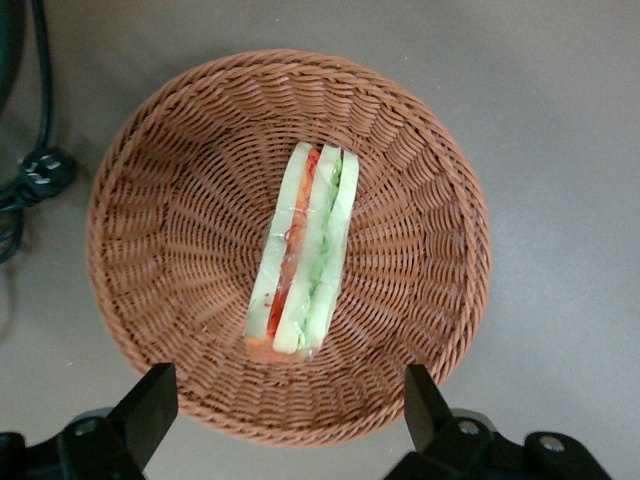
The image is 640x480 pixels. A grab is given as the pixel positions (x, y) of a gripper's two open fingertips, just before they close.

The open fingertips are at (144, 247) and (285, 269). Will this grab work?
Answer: No

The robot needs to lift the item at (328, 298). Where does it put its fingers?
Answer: [[225, 277], [369, 301]]

